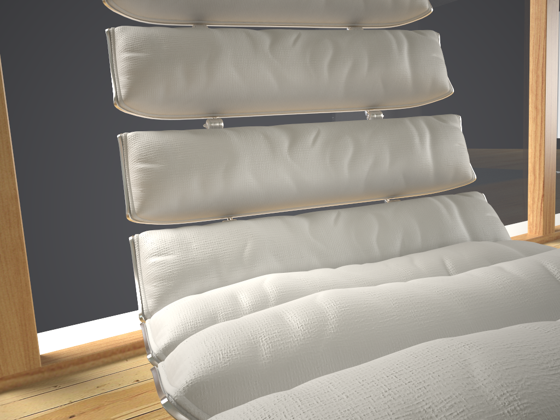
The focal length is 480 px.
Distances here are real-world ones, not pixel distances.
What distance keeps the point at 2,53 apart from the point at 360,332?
96cm

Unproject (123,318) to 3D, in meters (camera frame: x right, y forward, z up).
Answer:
(-0.37, 1.15, -0.29)

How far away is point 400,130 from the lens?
0.75 metres

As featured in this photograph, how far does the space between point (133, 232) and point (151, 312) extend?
616mm

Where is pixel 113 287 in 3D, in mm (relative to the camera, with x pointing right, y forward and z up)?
(-389, 1131, -214)

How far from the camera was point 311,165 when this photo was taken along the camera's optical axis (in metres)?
0.70

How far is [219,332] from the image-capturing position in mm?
352

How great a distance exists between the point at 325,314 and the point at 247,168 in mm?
330

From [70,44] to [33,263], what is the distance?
48 centimetres

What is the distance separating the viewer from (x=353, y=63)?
757mm

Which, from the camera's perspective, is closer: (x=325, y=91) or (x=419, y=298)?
(x=419, y=298)

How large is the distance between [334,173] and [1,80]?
0.71m

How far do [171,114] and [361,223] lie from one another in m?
0.32

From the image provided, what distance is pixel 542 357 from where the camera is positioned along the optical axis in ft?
0.77

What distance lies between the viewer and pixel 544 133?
1871mm

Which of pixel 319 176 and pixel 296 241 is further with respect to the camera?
pixel 319 176

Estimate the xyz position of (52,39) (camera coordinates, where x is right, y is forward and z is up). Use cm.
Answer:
(-48, 102, 33)

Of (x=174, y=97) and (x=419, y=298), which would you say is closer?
(x=419, y=298)

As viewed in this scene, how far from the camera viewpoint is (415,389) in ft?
0.71

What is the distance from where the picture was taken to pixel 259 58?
0.71 meters

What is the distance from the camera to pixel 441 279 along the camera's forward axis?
17.0 inches

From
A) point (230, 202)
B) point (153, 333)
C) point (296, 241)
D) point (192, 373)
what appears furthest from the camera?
point (230, 202)

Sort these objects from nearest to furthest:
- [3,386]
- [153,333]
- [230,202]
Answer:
[153,333], [230,202], [3,386]
